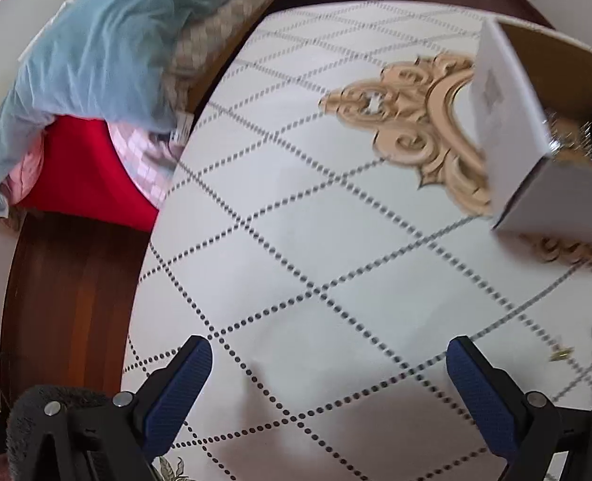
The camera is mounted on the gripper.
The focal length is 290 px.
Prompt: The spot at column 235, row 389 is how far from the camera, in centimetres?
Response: 13.8 cm

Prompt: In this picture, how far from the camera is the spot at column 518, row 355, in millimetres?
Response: 104 mm

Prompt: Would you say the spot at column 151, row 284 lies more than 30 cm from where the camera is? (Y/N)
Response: N

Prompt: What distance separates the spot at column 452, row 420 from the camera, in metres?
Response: 0.103 m

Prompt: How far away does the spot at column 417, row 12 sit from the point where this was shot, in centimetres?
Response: 23.1 cm

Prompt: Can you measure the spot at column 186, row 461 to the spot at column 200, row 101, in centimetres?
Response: 45.4 cm

